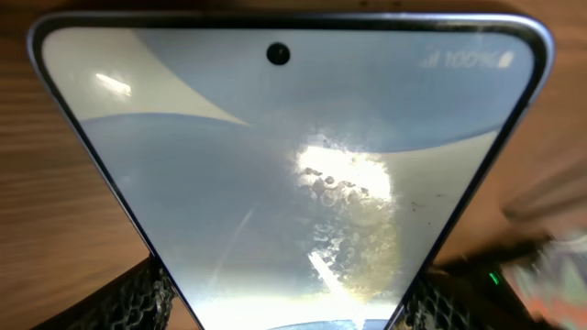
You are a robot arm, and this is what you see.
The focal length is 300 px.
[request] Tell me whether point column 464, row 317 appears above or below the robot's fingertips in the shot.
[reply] Below
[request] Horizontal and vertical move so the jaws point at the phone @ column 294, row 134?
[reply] Right 1mm and up 52mm
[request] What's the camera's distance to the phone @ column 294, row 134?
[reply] About 60mm
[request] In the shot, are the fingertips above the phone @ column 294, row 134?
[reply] No
